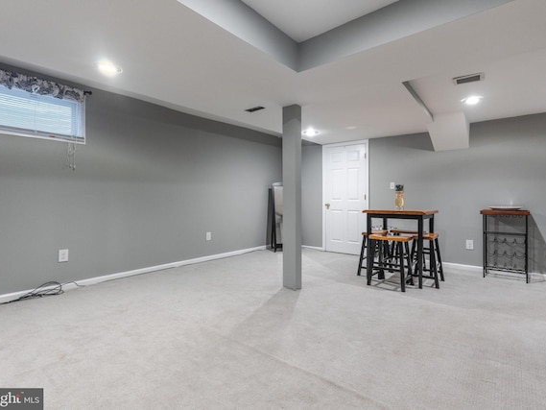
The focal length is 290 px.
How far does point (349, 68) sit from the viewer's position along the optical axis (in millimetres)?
2255

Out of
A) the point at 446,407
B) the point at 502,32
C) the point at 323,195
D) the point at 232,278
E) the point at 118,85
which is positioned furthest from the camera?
the point at 323,195

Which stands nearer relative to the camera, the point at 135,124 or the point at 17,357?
the point at 17,357

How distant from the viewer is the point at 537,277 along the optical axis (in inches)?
139

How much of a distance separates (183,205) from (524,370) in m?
4.02

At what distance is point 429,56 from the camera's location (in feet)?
6.61

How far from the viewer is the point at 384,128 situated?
4.20m

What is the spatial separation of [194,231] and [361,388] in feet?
11.4

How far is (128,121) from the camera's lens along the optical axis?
147 inches

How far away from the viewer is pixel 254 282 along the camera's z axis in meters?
3.42

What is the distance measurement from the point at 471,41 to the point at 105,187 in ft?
12.5

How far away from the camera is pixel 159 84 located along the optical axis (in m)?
2.72

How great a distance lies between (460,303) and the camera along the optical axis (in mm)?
2689

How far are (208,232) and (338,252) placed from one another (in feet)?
7.84

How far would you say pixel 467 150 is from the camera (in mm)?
4026

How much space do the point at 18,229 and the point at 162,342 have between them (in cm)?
209

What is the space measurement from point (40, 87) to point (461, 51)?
3.72 m

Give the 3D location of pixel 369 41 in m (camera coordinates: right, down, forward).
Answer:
(0.66, -1.11, 1.94)

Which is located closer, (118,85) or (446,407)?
(446,407)

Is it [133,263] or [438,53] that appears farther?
[133,263]

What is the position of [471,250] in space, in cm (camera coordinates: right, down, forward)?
(284, 64, 402)

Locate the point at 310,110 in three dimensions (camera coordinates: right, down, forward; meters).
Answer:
(0.45, -1.11, 3.40)

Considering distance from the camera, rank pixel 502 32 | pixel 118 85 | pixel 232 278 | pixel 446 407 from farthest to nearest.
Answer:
pixel 232 278 > pixel 118 85 > pixel 502 32 > pixel 446 407
